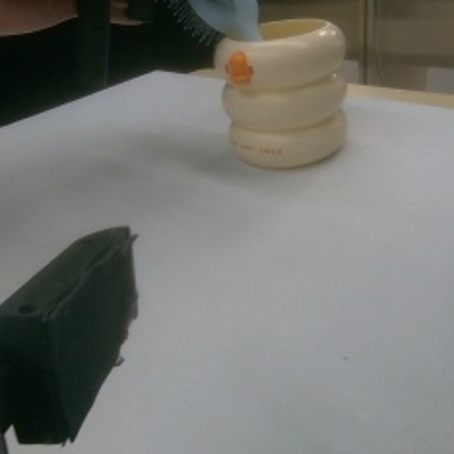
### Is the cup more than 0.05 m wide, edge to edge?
Yes.

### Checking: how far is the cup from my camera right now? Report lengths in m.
~0.306 m.

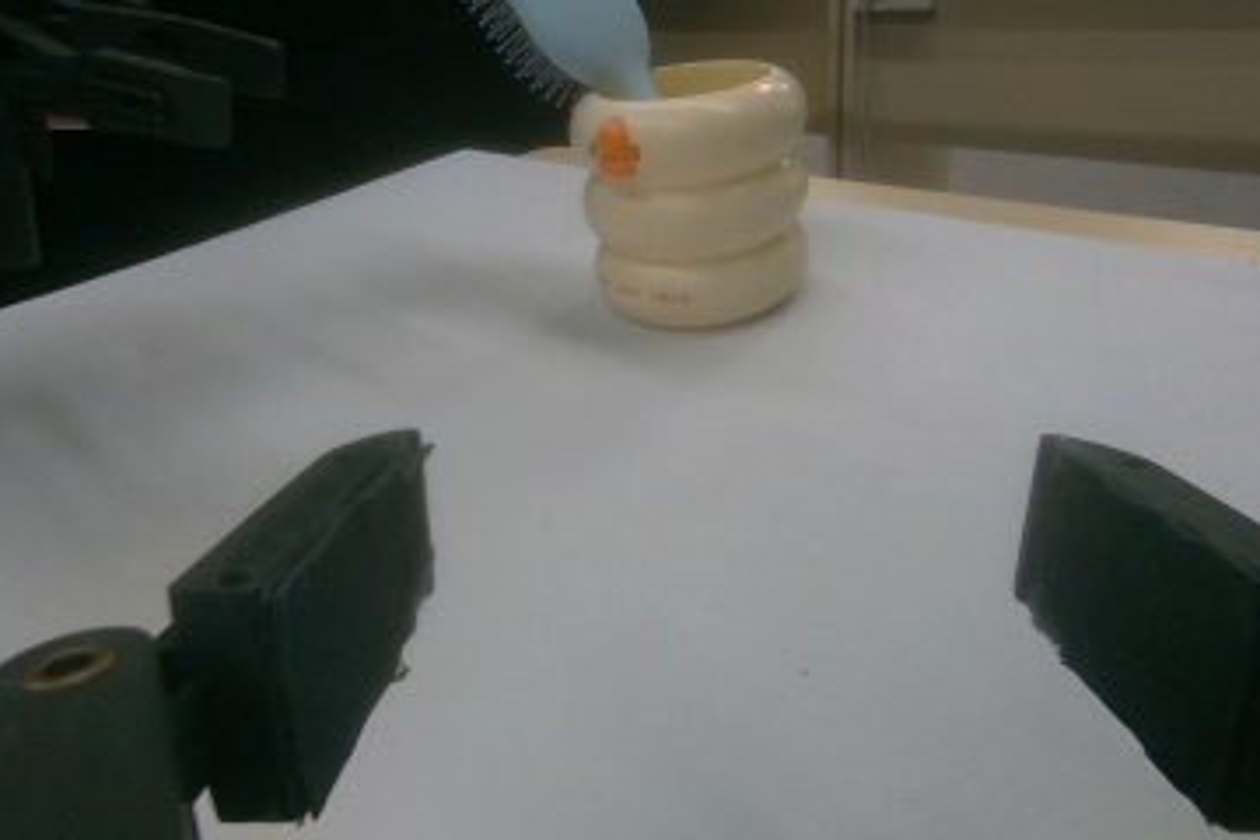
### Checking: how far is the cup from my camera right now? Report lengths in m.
~0.304 m.

